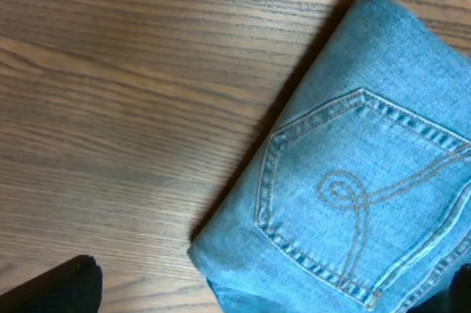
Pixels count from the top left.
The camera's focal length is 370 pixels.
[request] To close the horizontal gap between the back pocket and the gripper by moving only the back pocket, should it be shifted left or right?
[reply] left
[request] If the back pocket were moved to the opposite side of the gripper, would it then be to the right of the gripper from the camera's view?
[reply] no
